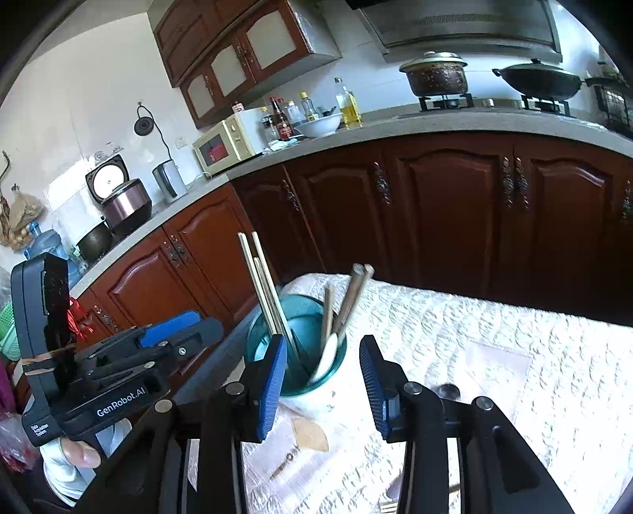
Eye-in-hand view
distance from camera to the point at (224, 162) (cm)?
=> Approximately 128.5 cm
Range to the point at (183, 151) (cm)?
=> Approximately 132.9 cm
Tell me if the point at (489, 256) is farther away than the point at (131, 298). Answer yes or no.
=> No
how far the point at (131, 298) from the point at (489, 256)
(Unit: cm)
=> Approximately 137.7 cm
